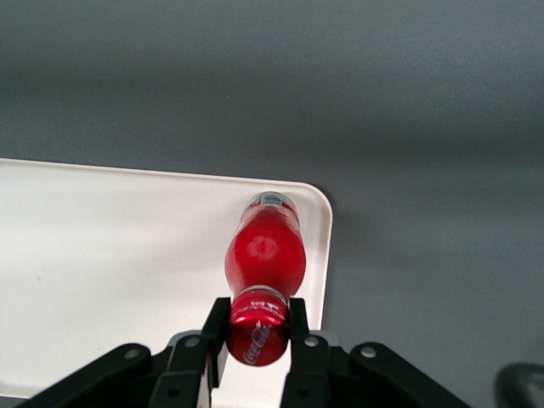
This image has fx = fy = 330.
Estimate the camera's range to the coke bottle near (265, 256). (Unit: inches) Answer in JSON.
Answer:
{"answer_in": 7.2}
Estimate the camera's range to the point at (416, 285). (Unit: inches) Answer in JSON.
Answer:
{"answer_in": 13.3}
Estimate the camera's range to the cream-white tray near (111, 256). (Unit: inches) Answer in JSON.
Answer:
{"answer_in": 13.6}
